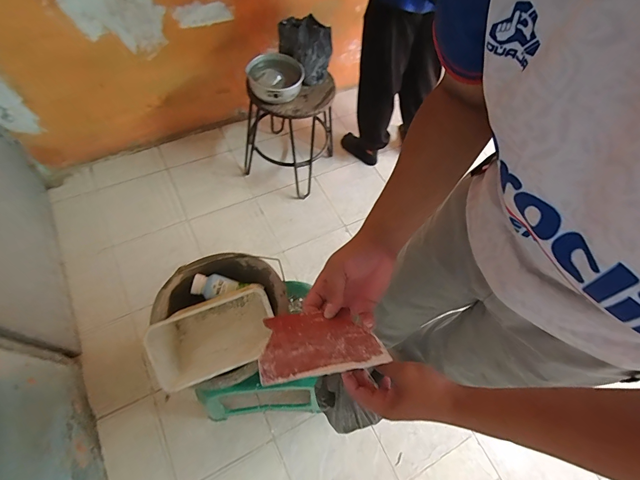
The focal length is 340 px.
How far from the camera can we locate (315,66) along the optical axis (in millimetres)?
1247

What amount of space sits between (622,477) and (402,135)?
5.790 feet

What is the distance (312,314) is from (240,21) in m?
1.448

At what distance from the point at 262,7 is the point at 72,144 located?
1.061m

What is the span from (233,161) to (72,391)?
114.7cm

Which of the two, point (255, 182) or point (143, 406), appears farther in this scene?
point (255, 182)

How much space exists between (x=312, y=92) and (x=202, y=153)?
76.2 cm

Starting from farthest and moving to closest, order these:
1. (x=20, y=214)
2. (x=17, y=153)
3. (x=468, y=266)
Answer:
1. (x=17, y=153)
2. (x=20, y=214)
3. (x=468, y=266)

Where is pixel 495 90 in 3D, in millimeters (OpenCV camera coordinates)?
(149, -128, 289)

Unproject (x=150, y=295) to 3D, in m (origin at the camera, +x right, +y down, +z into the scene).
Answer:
(-0.667, 0.217, 1.334)

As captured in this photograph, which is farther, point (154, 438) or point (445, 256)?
point (154, 438)

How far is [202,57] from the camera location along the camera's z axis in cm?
151.0

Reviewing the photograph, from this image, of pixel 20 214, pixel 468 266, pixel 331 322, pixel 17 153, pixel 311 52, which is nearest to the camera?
pixel 331 322

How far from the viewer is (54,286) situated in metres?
1.284

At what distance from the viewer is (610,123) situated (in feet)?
0.708

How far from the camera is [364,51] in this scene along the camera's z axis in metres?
1.292

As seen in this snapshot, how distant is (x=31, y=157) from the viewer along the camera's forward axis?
1.526 meters

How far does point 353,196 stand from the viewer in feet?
5.487

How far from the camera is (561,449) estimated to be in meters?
0.334

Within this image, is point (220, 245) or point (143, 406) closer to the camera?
point (143, 406)

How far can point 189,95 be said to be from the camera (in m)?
1.643

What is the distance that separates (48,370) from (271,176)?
44.40 inches

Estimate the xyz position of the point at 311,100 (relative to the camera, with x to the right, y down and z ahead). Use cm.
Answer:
(-3.3, -52.0, 126.6)
